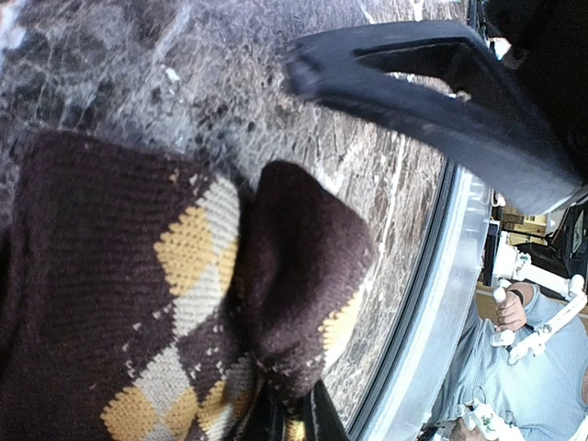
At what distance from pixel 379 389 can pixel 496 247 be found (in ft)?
2.386

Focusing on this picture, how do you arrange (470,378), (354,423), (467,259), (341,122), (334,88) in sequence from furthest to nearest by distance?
(470,378) → (467,259) → (354,423) → (341,122) → (334,88)

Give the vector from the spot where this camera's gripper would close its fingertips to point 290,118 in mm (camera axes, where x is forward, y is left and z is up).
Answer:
(4, 1, 84)

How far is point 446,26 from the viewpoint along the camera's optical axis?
0.236ft

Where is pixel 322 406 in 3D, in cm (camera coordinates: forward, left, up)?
(6.8, -0.9, -4.5)

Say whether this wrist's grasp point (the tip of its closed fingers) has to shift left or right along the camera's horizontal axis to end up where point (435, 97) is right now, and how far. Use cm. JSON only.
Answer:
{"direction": "right", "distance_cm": 2.8}

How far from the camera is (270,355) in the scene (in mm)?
73

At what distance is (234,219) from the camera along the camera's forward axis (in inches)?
2.68

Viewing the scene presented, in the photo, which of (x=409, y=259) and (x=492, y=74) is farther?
(x=409, y=259)

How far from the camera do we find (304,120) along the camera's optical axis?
99mm

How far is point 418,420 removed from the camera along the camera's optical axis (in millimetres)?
443

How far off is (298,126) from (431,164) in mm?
155

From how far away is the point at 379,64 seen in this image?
6.3cm

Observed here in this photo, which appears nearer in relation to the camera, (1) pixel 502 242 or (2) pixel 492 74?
(2) pixel 492 74

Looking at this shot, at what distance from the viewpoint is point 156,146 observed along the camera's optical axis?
6.3cm

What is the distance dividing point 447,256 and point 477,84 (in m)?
0.248

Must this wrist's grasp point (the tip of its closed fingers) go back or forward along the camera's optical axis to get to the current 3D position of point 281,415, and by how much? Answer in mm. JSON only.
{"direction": "back", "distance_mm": 24}

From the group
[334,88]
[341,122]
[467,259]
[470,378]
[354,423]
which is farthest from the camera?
[470,378]

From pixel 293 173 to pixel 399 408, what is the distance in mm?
314

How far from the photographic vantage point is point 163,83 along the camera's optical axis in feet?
0.201

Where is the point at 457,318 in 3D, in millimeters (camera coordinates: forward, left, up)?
(458, -284, -161)

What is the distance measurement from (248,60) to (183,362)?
0.255 feet

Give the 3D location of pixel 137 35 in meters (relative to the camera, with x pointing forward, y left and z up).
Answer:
(0.054, 0.032, 0.040)

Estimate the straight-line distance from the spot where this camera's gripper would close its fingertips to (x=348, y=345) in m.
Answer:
0.071

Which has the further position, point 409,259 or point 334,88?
point 409,259

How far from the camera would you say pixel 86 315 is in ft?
0.146
